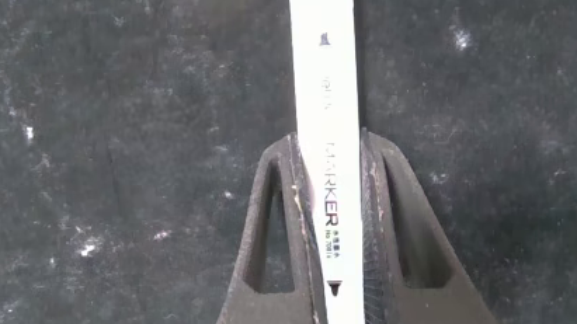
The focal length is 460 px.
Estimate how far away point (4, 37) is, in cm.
12.2
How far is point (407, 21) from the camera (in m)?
0.121
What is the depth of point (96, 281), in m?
0.128
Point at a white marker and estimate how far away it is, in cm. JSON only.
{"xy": [322, 83], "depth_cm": 11.5}
